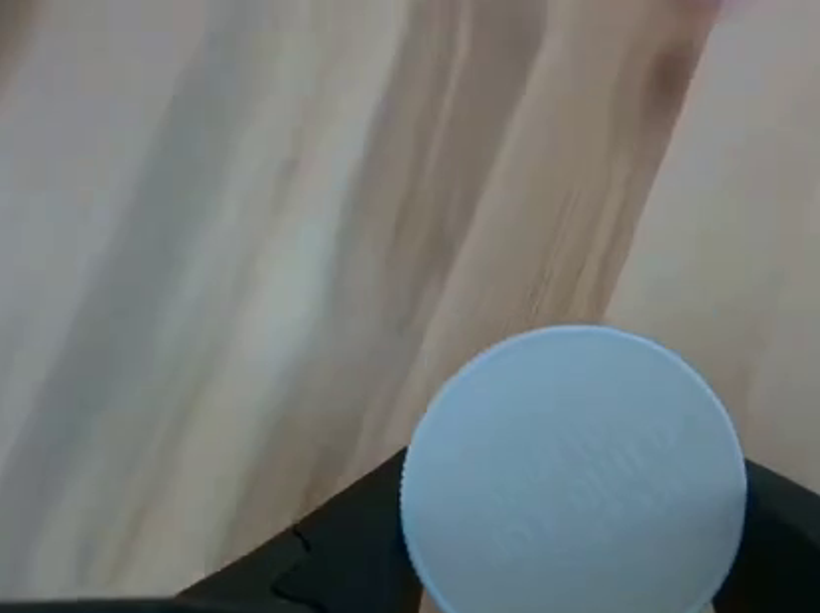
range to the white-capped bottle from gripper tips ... 2.7 cm.
